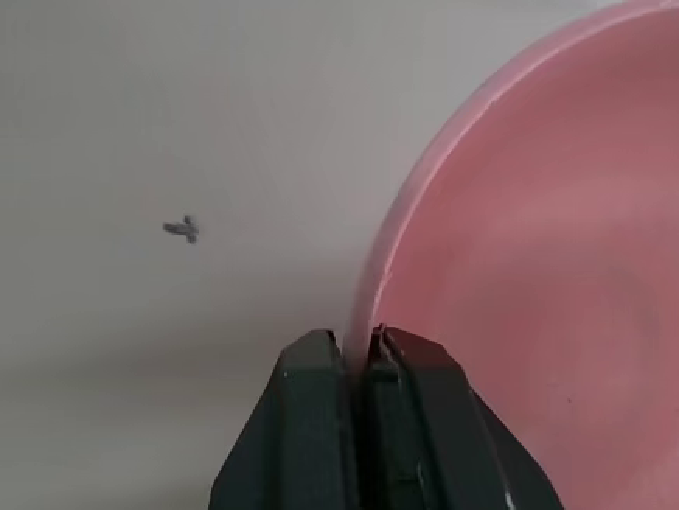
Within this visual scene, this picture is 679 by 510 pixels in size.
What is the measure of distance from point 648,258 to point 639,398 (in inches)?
1.21

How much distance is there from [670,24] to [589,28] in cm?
1.4

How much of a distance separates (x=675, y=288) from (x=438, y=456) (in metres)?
0.099

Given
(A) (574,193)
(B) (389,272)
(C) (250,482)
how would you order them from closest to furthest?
(C) (250,482), (B) (389,272), (A) (574,193)

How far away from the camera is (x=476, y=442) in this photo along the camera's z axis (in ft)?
0.217

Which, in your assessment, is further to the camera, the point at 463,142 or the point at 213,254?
the point at 213,254

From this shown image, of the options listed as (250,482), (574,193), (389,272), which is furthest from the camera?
(574,193)

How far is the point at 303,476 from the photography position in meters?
0.061

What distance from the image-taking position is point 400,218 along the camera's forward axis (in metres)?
0.089

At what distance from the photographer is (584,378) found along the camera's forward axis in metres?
0.134

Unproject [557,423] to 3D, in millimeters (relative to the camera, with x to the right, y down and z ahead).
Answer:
(47, 36, 134)

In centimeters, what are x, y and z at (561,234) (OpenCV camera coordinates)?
(4.6, -0.4, 13.1)

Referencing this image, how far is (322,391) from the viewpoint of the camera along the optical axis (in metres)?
0.071

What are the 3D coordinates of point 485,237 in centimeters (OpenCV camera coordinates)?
(2.9, -0.3, 12.5)

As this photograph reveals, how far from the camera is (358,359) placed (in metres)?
0.087

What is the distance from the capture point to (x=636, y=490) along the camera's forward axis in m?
0.139

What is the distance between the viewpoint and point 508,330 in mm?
130

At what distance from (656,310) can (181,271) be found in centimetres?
10.9

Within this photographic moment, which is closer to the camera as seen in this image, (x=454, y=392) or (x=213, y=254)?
(x=454, y=392)

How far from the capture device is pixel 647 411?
138 millimetres

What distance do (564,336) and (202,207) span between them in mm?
94

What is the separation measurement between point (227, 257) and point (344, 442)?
9.8cm
